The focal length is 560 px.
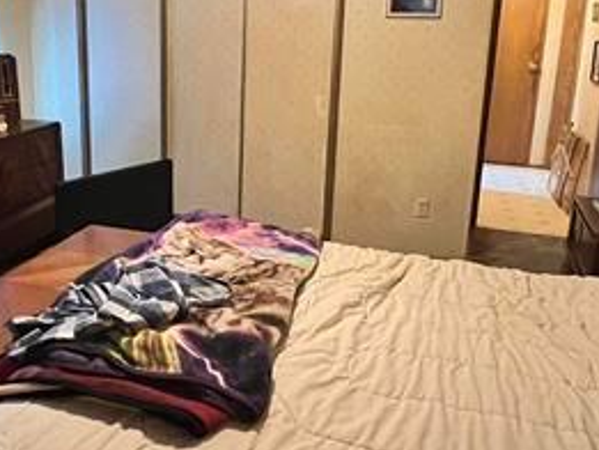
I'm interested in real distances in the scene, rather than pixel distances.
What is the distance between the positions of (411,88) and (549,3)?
332 centimetres

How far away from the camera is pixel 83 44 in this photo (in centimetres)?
354

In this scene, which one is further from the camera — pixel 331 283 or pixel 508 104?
pixel 508 104

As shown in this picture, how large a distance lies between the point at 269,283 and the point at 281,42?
6.85ft

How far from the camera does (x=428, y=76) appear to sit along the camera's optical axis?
319 centimetres

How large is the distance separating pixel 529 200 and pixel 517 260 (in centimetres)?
145

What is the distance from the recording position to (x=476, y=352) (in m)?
1.49

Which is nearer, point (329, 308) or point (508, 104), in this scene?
point (329, 308)

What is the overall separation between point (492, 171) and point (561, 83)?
3.44 ft

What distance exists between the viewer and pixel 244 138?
356 centimetres

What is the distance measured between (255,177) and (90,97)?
4.24 feet

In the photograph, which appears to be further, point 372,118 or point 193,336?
point 372,118

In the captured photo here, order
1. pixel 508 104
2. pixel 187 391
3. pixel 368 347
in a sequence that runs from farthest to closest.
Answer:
1. pixel 508 104
2. pixel 368 347
3. pixel 187 391

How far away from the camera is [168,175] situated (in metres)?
2.59

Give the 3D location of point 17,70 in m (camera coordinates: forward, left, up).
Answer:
(3.22, 1.77, 0.97)

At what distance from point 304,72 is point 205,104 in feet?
2.28

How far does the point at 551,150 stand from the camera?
19.3ft

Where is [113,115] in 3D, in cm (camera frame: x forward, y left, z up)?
(370, 130, 77)

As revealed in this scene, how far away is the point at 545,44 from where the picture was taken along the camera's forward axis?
5.68 metres

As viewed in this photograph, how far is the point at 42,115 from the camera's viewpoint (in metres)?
3.86

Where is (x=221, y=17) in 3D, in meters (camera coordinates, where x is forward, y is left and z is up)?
(3.33, 0.50, 1.32)

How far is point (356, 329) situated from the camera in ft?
5.09

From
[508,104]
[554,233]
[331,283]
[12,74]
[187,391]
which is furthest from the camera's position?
[508,104]
